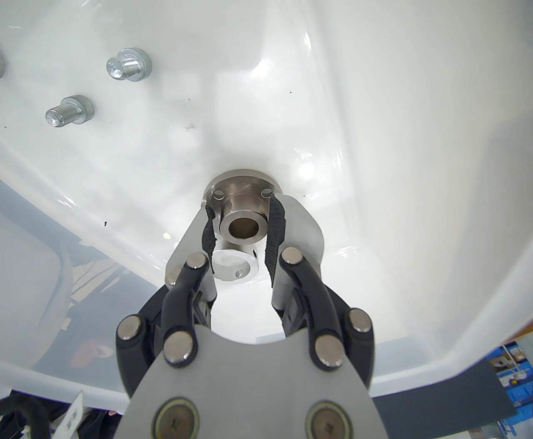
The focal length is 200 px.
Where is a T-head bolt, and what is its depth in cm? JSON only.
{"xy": [76, 109], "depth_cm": 9.0}
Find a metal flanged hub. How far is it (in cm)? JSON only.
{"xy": [237, 196], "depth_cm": 12.2}
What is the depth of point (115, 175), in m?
0.12
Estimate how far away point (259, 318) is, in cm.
26.9
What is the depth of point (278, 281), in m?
0.09
